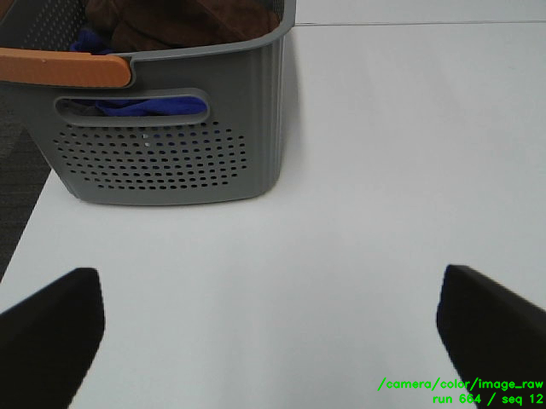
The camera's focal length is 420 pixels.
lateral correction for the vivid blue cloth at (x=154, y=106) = left
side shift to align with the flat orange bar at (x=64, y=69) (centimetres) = 14.1 to the left
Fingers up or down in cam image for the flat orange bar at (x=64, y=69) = up
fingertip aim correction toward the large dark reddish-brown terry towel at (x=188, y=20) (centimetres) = 8.6 to the left, 7.7 up
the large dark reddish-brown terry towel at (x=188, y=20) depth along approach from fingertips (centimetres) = 40.8
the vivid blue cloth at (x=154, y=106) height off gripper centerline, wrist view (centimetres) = 0.8 up
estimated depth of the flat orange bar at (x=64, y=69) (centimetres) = 29.6
